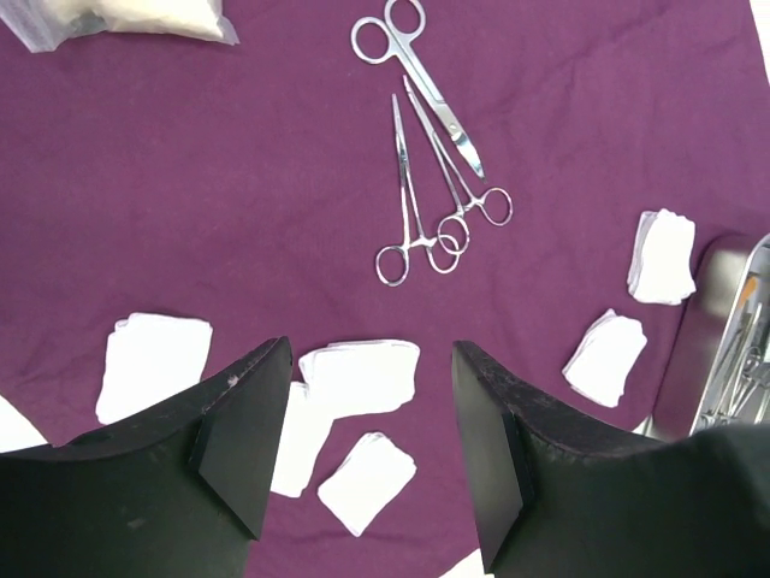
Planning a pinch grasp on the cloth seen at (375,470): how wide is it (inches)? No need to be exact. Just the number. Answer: 3
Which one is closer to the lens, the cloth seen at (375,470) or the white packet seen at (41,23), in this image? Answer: white packet
